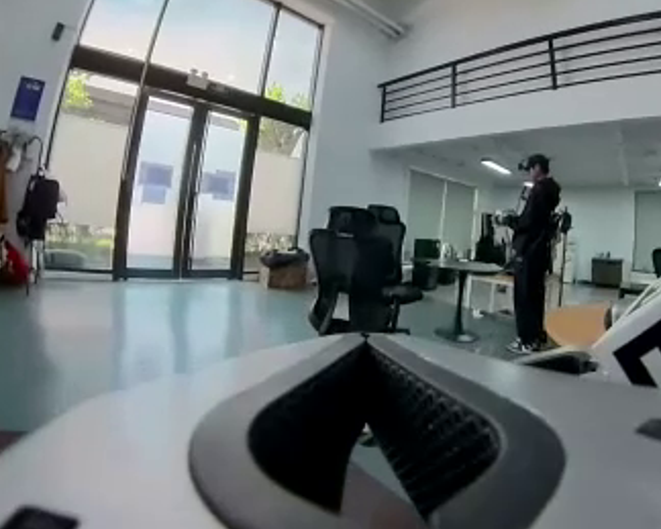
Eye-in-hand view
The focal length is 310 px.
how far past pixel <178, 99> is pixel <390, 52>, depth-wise Approximately 1.33m.
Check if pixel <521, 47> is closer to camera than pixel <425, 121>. Yes.
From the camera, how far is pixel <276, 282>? 4.51m or so.
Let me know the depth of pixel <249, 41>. It's 3.86m away.
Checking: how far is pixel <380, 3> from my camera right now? Looks like 4.41m.
